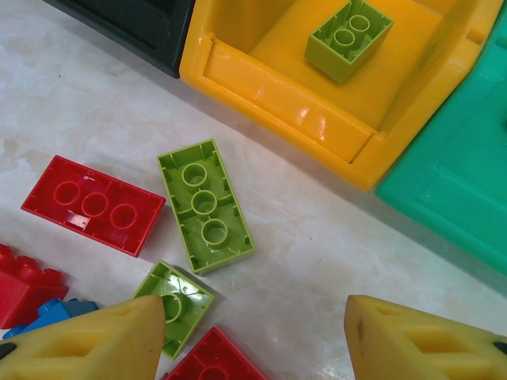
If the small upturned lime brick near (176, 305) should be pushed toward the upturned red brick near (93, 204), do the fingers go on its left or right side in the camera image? right
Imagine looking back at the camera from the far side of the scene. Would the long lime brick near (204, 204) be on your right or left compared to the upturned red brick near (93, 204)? left
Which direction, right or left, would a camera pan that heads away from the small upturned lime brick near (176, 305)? right
